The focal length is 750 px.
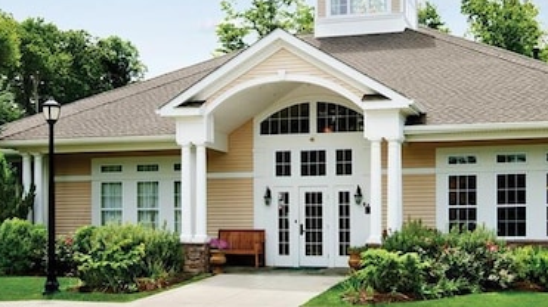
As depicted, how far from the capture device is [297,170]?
59.3 feet

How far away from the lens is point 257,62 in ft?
53.9

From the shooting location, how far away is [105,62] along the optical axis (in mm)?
56951

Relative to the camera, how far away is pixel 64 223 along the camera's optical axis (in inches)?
787

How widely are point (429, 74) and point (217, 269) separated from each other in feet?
23.0

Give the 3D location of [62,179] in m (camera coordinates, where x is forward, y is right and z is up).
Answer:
(20.09, -5.42, -0.66)

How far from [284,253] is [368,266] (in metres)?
5.18

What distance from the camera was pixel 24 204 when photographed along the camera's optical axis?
1898cm

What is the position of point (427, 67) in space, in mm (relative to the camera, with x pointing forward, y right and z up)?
(19072, 3942, 2220)

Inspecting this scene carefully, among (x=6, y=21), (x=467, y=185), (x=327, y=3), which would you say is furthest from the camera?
(x=6, y=21)

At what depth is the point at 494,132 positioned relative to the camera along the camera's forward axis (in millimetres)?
15552

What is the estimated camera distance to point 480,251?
13835mm

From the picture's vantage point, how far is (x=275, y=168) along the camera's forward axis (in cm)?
1830

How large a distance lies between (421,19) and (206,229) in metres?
26.4

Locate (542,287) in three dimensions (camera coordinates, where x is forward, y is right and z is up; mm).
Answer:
(13547, 4945, -2468)

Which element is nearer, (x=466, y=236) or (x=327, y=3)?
(x=466, y=236)

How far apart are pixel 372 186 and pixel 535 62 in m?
6.46

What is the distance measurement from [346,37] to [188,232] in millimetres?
7985

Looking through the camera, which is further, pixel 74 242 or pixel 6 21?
pixel 6 21

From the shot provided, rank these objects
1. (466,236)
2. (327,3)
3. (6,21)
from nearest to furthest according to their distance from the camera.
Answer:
(466,236)
(327,3)
(6,21)

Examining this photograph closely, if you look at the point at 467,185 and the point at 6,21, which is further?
the point at 6,21

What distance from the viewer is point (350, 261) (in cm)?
1549

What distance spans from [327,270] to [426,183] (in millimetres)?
3000
